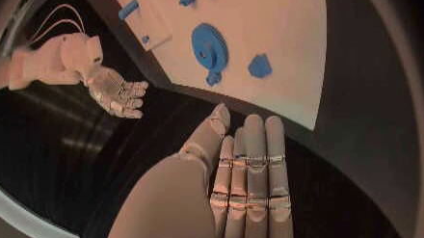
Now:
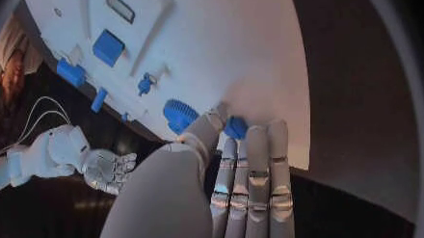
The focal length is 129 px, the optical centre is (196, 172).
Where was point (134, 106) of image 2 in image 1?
[159, 29]
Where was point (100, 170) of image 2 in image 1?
[106, 87]
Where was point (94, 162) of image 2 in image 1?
[102, 78]
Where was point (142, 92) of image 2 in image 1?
[183, 2]
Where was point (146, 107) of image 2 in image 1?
[172, 32]
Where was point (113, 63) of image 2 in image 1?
out of view
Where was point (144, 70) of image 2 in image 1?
out of view
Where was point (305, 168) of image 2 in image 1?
[311, 128]
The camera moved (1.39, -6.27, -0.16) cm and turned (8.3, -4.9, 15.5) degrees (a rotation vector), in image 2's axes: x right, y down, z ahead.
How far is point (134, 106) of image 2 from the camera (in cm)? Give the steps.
Same point in image 1: (159, 29)
Lens distortion: too large to triangulate
Depth ≈ 21.8 cm
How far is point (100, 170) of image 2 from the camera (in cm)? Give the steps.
Same point in image 1: (106, 87)
Lens distortion: too large to triangulate
Depth ≈ 27.8 cm
